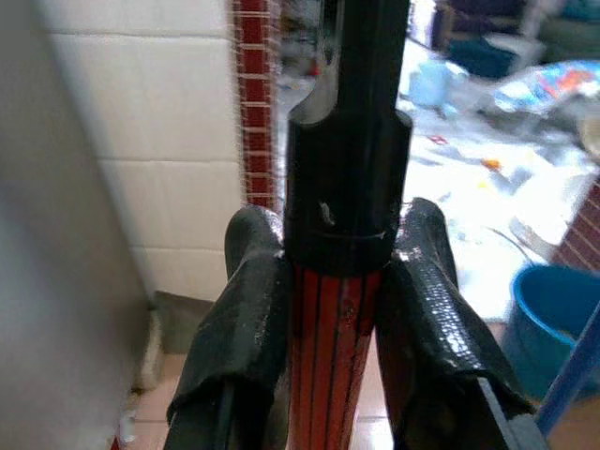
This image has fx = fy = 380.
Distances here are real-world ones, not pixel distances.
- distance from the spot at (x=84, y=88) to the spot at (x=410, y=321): 76 cm
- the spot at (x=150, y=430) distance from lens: 81 cm
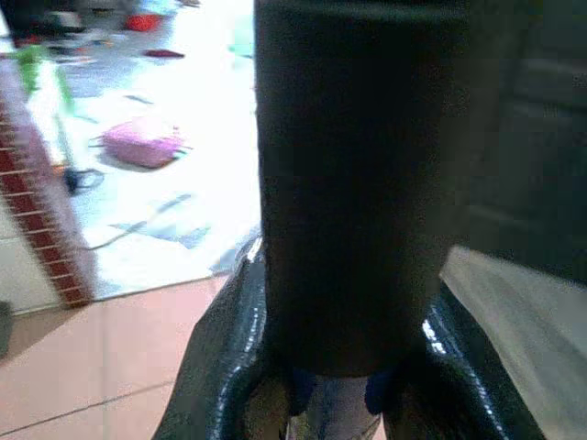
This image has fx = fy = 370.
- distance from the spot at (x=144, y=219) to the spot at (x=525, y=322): 119 cm
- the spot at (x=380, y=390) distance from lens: 7 cm
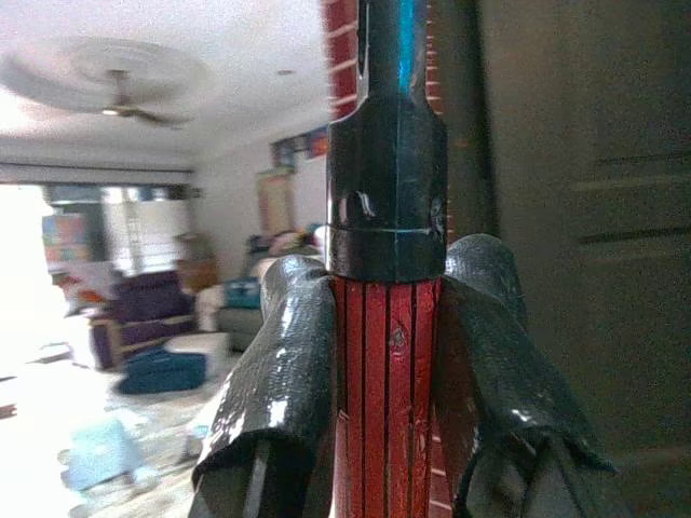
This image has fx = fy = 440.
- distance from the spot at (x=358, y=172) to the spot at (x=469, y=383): 4 cm
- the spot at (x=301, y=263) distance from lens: 9 cm
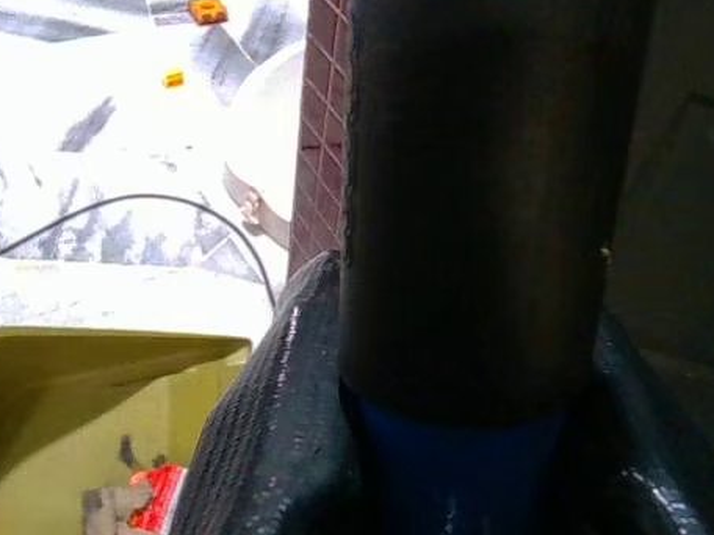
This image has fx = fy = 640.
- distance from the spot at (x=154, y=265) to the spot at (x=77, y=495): 49 cm
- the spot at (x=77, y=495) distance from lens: 52 cm
